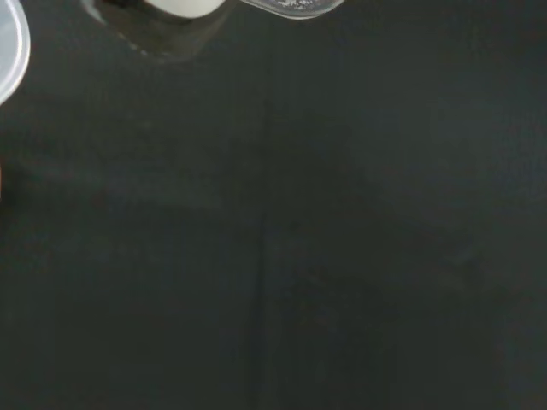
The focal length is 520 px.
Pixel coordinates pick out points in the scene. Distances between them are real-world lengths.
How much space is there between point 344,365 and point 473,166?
27.3 centimetres

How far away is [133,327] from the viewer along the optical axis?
332mm

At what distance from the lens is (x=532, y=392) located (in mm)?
459

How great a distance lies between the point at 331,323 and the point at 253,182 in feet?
0.412

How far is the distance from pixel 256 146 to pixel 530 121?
1.246 feet

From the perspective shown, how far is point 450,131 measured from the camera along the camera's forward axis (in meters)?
0.556

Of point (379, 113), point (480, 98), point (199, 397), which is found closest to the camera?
point (199, 397)

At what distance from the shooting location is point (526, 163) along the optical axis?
0.594m

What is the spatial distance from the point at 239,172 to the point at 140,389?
0.579 feet

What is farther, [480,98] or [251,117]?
[480,98]

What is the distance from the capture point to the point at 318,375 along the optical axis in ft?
1.232

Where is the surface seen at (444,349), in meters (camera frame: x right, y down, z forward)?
(0.139, 0.119, 0.435)

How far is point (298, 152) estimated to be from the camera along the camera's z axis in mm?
451

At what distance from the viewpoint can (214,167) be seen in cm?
40.6

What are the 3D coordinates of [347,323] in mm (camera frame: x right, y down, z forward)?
(55, 91, 404)

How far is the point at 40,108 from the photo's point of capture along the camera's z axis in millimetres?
362

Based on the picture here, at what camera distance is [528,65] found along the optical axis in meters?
0.683

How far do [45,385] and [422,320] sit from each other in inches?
11.34

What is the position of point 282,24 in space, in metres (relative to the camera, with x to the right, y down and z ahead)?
(0.006, -0.175, 0.505)

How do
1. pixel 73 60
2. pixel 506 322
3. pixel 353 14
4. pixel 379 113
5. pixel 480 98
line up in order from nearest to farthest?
pixel 73 60 → pixel 506 322 → pixel 379 113 → pixel 353 14 → pixel 480 98

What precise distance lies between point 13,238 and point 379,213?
0.291 metres

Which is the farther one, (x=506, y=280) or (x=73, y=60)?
(x=506, y=280)

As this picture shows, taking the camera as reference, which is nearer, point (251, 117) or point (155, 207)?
point (155, 207)
